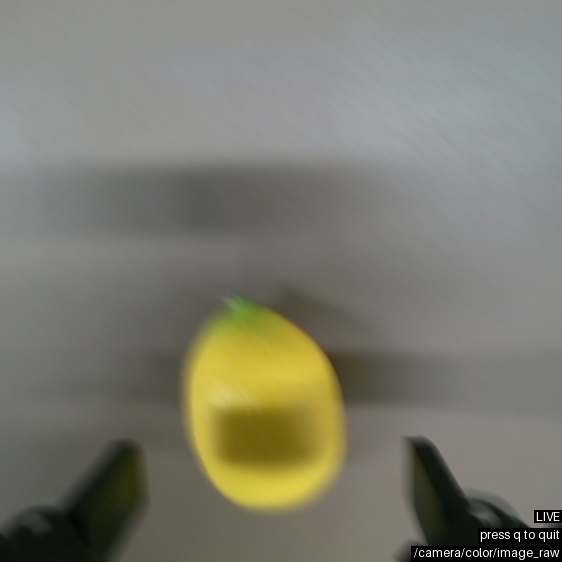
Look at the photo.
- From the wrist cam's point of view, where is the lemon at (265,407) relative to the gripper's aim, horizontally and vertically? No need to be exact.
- Left by 4 millimeters, then up by 15 millimeters
